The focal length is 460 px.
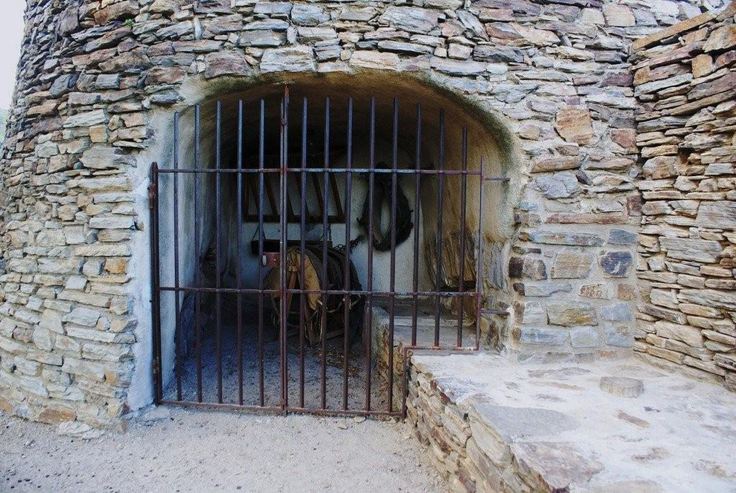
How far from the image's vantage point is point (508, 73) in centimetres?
274

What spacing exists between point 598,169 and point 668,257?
633mm

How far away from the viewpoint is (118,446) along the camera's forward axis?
8.78 feet

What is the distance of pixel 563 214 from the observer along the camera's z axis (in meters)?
2.72

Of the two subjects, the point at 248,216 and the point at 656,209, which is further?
the point at 248,216

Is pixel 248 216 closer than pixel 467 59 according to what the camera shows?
No

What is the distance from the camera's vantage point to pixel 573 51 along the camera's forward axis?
8.98ft

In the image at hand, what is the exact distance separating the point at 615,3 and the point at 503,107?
95 cm

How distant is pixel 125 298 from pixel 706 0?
13.2 feet

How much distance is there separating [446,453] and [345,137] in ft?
11.4

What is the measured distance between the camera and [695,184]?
2484 millimetres

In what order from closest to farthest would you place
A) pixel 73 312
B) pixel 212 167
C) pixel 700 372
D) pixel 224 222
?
pixel 700 372 < pixel 73 312 < pixel 212 167 < pixel 224 222

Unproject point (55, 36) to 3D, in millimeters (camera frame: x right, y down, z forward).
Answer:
(-2134, -1432, 3131)

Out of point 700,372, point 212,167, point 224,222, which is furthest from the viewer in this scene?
point 224,222

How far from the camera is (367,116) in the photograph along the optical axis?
12.9 ft

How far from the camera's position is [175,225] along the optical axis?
9.30 feet

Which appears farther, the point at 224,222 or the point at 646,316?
the point at 224,222

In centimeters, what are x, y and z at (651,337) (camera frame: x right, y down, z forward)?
(167, 53, 270)

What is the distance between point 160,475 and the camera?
2.42m

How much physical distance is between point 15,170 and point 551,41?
3758 millimetres

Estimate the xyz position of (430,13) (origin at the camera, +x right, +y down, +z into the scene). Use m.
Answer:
(0.37, -1.38, 2.73)

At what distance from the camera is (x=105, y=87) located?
2863 millimetres

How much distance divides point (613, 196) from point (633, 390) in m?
1.14
